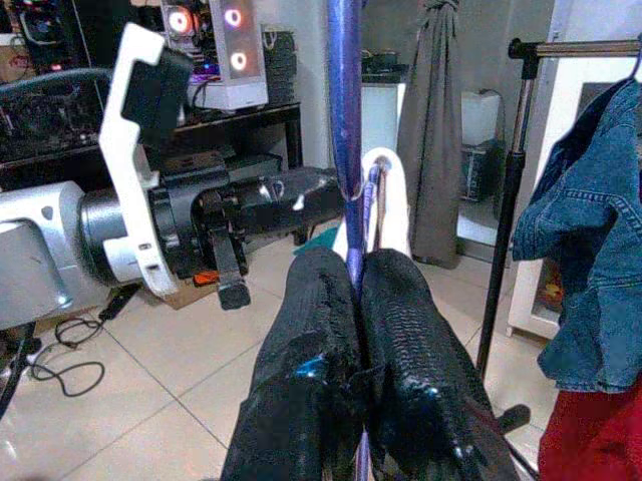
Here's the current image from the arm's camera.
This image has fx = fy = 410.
[request] What distance is there between the point at column 589, row 345 and the point at column 558, row 70 (cm)? Roughly is fine.
[reply] My estimate is 71 cm.
[request] what's the real distance the point at column 92, row 242 to the point at column 299, row 199
Use cm. Roughly is fine.
[reply] Estimated: 10 cm.
[request] Looking at this photo, what's the depth of the point at column 299, row 199 (cm)? Roughly is fine.
[reply] 20 cm, roughly.
[request] Which is the more distant of the point at column 589, row 345 and the point at column 138, row 84?
[reply] The point at column 589, row 345, I'd say.
[request] What's the camera's distance to the point at column 217, row 253 (cm)? Roughly is fine.
[reply] Close to 18 cm.
[request] Work out how far the point at column 442, row 36 is from the camera's viewpoint. Use cm. Roughly is fine.
[reply] Looks like 130 cm.
[request] Can you estimate how far the point at column 138, row 84 is from the point at column 442, row 36 (cm)? Roughly is fine.
[reply] Close to 137 cm.
[request] Does the point at column 558, row 70 or the point at column 92, row 242 sit farther from the camera?
[reply] The point at column 558, row 70.
